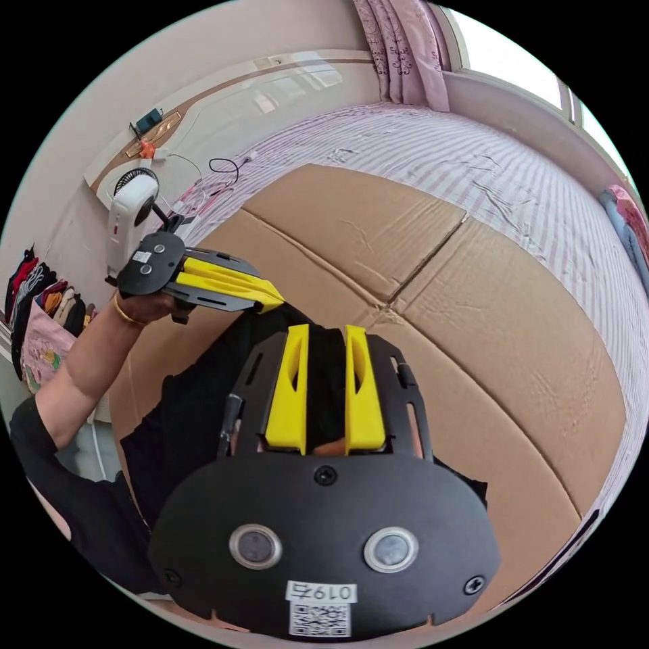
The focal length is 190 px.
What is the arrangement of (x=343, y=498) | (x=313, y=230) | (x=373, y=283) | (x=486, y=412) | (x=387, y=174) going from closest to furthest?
(x=343, y=498) → (x=486, y=412) → (x=373, y=283) → (x=313, y=230) → (x=387, y=174)

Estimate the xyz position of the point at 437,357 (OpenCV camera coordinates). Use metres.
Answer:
(0.146, 0.040, 0.224)

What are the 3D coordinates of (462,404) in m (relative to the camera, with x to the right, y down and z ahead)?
(0.172, 0.097, 0.194)

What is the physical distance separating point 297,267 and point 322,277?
6.0 centimetres

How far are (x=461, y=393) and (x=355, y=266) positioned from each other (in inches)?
9.87

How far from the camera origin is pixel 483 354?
8.14 inches

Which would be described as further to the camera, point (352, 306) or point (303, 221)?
point (303, 221)

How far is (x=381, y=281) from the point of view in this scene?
11.23 inches

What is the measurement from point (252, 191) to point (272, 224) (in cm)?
33.8

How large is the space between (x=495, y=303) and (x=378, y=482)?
1.039 ft

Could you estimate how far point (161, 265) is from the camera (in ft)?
0.59

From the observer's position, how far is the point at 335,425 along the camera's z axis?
0.22m

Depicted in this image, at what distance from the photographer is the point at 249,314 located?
0.30 meters

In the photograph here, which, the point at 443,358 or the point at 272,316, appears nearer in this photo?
the point at 443,358

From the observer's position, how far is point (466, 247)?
26.9cm

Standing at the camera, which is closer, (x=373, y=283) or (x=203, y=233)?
(x=373, y=283)

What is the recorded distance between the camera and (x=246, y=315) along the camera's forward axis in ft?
0.99

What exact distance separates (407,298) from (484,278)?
0.15 metres

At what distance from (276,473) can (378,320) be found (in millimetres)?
243

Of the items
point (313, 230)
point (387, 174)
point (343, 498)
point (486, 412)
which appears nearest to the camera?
point (343, 498)

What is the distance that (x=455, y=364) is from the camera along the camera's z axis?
0.21 meters

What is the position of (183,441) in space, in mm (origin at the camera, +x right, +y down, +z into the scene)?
(-259, 205, 246)

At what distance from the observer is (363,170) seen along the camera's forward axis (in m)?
0.48
